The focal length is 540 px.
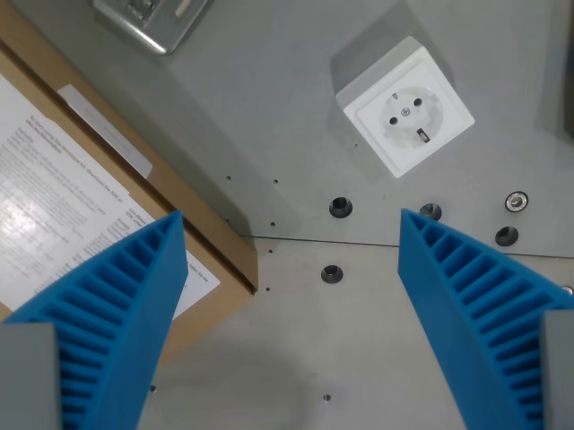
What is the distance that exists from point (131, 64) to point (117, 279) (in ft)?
0.962

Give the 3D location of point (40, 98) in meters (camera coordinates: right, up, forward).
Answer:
(-0.149, 0.073, 0.326)

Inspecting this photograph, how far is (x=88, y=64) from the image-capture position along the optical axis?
37.6cm

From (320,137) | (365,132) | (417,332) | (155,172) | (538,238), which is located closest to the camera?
(365,132)

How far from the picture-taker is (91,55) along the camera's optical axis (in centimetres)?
37.4

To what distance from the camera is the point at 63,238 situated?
367 millimetres

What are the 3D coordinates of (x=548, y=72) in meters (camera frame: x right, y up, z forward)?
(0.179, 0.103, 0.379)

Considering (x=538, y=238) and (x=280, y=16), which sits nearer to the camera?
(x=280, y=16)

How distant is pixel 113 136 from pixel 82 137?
0.073 feet

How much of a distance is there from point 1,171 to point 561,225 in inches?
16.03

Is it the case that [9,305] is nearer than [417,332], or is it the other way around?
[9,305]

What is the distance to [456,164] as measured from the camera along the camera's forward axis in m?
0.409

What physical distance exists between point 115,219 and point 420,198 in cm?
22.6

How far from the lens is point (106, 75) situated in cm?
38.0

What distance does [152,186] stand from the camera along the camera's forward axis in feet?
1.161

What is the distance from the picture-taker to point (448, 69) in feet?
1.242

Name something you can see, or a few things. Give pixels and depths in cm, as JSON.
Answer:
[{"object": "printed paper sheet", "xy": [63, 206], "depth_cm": 35.7}, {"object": "white socket", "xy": [408, 109], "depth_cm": 35.9}, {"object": "shiny round fastener", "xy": [516, 202], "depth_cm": 42.3}, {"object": "cardboard box", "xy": [193, 223], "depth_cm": 36.7}, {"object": "white label strip", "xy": [106, 130], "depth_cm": 35.2}, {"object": "grey metal table", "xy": [269, 116], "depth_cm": 39.3}]

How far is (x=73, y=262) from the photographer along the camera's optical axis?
37.5 cm
